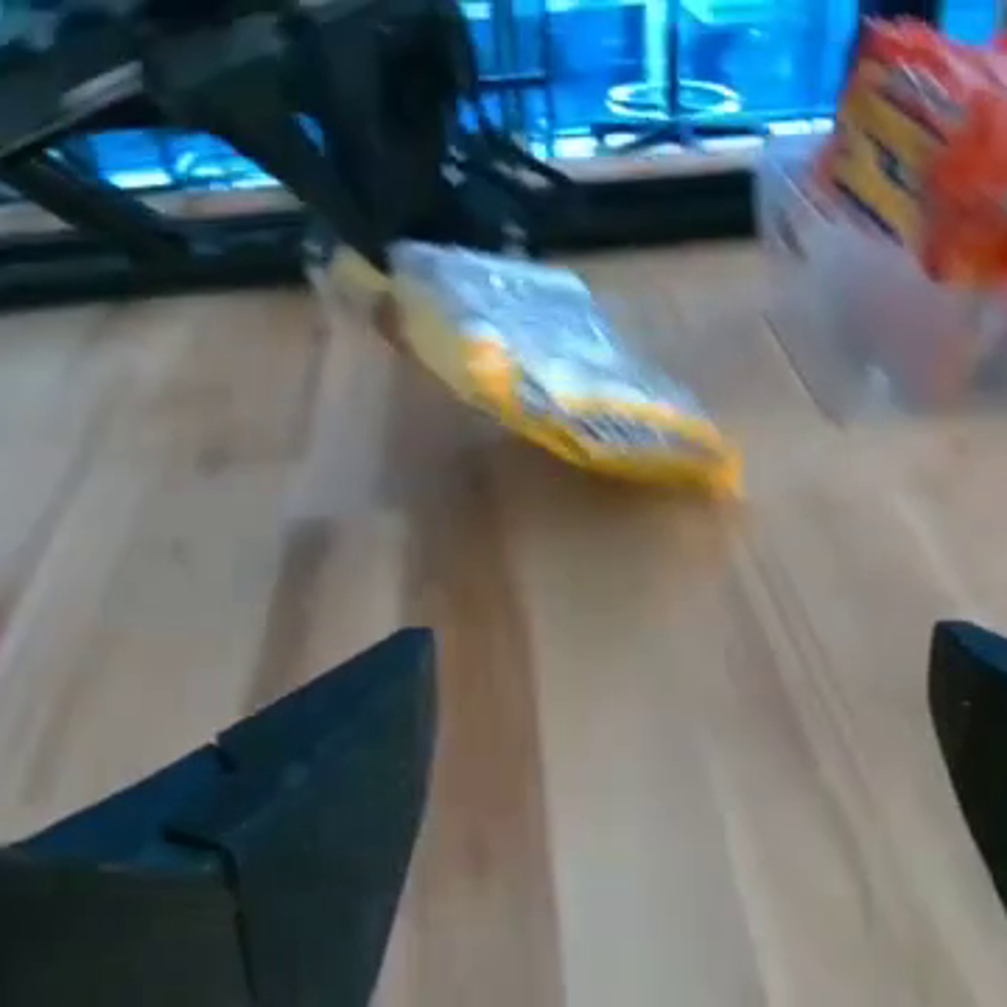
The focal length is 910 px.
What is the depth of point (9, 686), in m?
0.281
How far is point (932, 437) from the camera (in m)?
0.364
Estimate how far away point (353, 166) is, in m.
0.280
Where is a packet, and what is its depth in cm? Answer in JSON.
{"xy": [546, 379], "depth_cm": 26.8}
